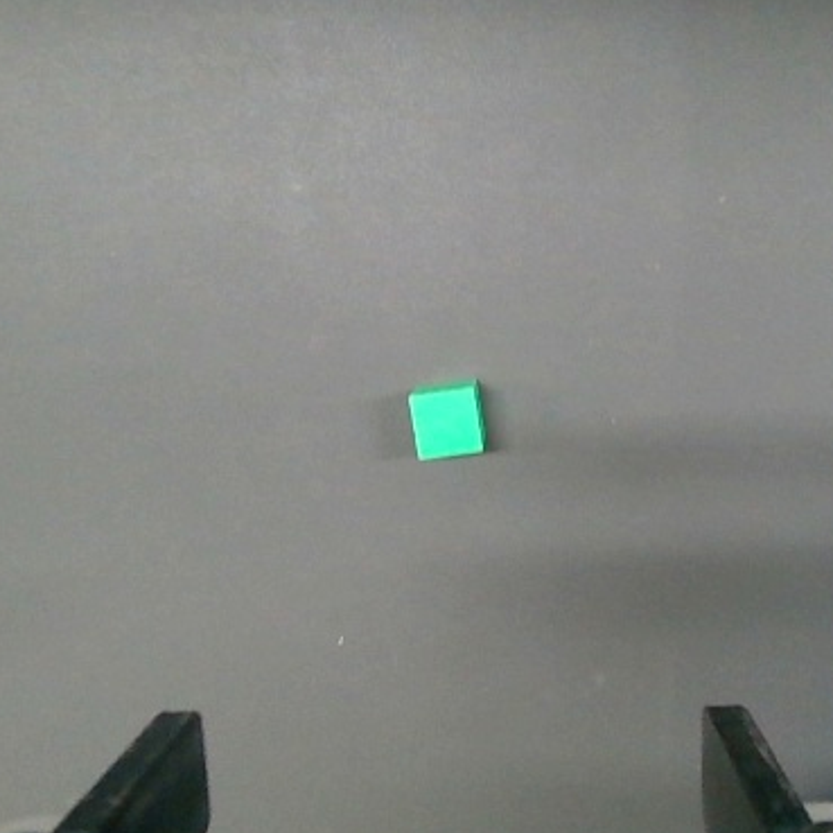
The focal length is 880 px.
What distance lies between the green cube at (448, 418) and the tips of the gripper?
12.4 in
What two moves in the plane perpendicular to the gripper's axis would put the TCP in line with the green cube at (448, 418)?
1.0 in left; 1.8 in up
